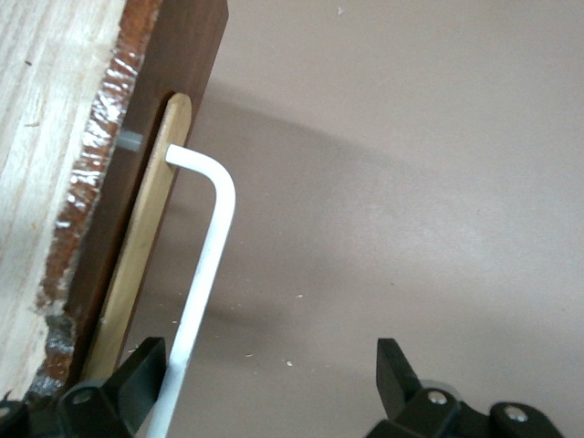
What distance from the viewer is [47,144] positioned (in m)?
0.137

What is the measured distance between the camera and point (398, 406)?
0.386 feet

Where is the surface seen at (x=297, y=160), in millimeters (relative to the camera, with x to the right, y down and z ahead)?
(2, -51, 288)

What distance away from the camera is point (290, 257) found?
0.934 ft

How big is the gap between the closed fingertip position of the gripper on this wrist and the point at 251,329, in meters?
0.122

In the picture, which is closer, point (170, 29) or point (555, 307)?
point (170, 29)

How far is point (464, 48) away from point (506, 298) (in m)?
0.213

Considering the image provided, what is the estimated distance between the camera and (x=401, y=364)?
0.126 m

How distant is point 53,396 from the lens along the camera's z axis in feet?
0.379

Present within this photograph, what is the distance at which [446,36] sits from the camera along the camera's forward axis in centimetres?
29.6

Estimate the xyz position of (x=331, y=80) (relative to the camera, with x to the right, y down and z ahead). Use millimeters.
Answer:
(30, -117, 291)

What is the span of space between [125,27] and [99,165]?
1.75 inches

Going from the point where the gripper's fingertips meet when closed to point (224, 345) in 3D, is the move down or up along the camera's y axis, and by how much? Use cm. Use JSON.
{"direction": "down", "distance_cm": 3.5}

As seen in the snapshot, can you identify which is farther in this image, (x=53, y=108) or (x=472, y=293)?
(x=472, y=293)

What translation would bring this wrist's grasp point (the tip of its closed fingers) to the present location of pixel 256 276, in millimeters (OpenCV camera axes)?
(-20, -19, 119)

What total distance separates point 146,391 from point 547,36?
1.273ft

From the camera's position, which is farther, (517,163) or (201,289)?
(517,163)

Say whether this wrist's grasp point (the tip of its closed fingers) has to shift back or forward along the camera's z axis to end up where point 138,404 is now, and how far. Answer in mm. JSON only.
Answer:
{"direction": "back", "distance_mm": 39}

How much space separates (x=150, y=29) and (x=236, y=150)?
6.83 inches

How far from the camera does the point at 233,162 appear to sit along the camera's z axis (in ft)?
0.936

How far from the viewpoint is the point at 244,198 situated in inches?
11.21

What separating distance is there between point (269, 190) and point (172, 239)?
87mm

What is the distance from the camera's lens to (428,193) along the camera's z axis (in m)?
0.291

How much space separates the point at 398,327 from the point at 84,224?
247 millimetres

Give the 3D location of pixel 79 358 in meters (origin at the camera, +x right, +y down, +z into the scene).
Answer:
(-0.077, 0.049, 0.126)
